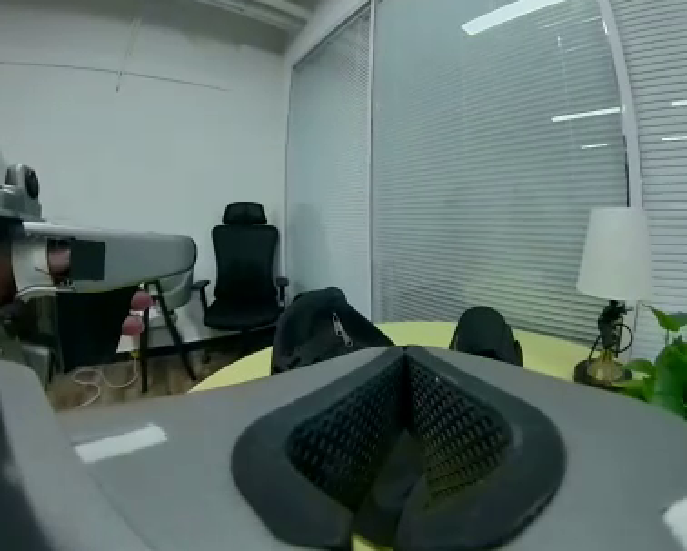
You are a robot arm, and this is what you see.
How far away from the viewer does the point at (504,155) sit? Maybe 0.74 m.
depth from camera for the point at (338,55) 1.43 m or so.
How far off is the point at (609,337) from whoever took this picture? Maybe 0.41 m.
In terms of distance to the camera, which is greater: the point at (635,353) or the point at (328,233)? The point at (328,233) is the farther one.
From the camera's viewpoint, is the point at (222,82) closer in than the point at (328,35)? no
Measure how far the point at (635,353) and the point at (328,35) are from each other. The distance is about 2.37 m.
